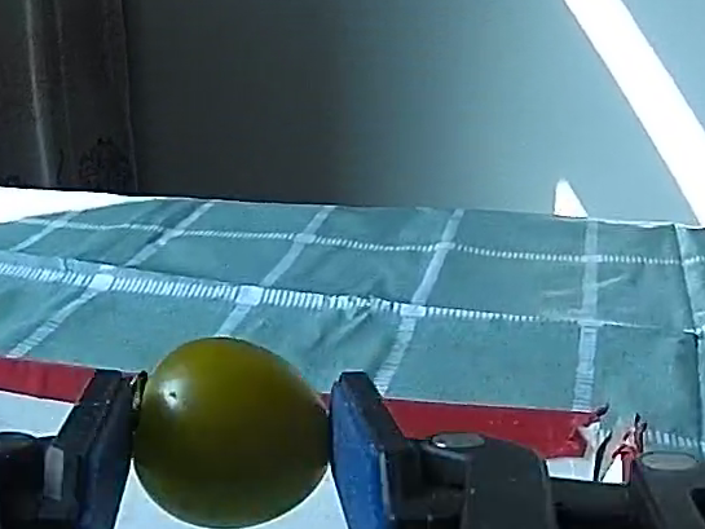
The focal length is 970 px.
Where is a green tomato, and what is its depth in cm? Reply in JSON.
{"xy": [228, 436], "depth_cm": 13.1}
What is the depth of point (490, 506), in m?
0.08
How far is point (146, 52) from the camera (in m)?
1.43
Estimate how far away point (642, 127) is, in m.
1.04
